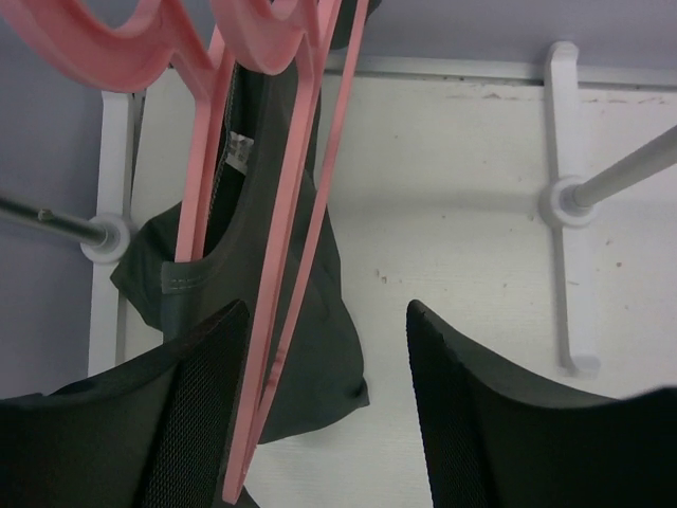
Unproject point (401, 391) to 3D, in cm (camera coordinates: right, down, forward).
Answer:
(6.1, 14.5, 44.7)

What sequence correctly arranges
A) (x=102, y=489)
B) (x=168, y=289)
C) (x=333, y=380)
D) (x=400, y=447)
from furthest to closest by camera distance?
(x=400, y=447), (x=333, y=380), (x=168, y=289), (x=102, y=489)

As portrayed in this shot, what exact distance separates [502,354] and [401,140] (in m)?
0.27

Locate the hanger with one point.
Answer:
(277, 238)

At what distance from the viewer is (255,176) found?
220 millimetres

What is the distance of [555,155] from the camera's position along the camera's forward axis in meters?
0.46

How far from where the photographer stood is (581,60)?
48.2 centimetres

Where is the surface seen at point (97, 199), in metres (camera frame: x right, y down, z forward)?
(-0.284, -0.066, 0.468)

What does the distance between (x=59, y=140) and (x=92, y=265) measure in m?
0.14

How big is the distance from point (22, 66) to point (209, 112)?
0.34 meters

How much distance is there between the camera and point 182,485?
3.42 inches

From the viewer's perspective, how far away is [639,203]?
0.46m

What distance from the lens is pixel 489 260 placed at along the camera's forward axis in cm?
46.0

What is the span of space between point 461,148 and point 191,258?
38.8 centimetres

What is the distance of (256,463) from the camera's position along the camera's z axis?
1.455 feet

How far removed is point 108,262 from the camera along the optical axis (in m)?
0.46

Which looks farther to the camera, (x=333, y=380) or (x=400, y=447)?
(x=400, y=447)

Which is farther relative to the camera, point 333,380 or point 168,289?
point 333,380
